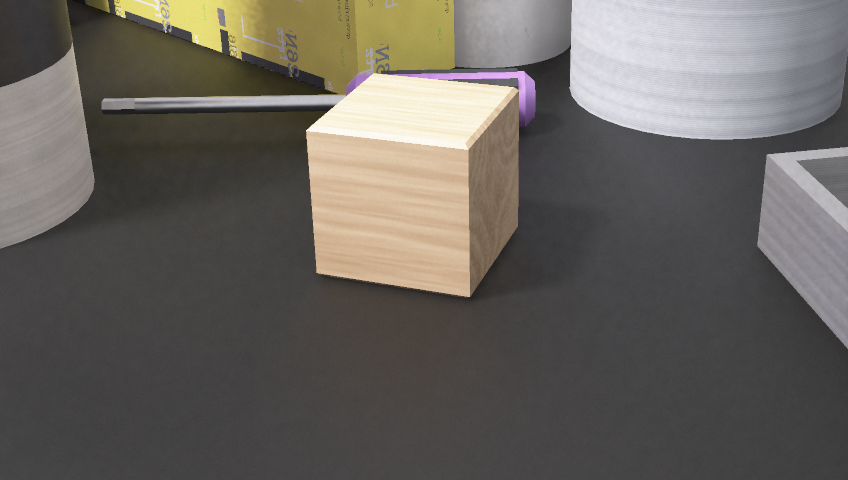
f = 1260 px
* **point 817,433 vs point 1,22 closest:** Point 817,433.
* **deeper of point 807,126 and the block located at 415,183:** Point 807,126.
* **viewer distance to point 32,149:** 0.309 m.
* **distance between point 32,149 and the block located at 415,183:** 0.102 m.
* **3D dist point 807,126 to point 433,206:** 0.146 m.
